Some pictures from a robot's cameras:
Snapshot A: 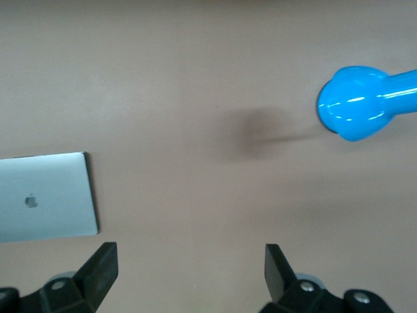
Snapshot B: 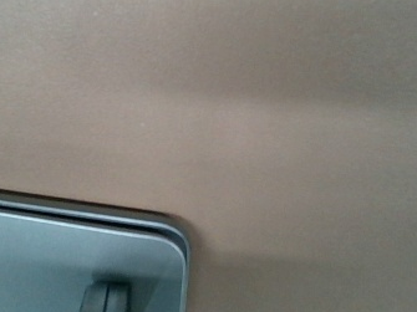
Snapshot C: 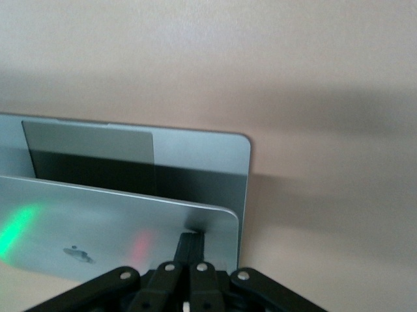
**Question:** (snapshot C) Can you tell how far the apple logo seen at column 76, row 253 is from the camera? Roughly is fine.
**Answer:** about 21 centimetres

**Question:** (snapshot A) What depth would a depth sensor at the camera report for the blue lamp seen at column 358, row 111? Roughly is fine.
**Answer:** about 37 centimetres

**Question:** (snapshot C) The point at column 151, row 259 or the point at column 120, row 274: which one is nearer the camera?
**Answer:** the point at column 120, row 274

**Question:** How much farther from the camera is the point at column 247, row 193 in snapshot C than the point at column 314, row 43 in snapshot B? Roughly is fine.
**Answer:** 9 centimetres

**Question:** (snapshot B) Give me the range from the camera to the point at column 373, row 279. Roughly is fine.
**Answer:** about 17 centimetres

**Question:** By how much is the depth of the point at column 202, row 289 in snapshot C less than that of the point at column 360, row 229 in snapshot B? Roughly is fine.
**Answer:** 6 centimetres

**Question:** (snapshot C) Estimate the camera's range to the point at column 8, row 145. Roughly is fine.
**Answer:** about 25 centimetres

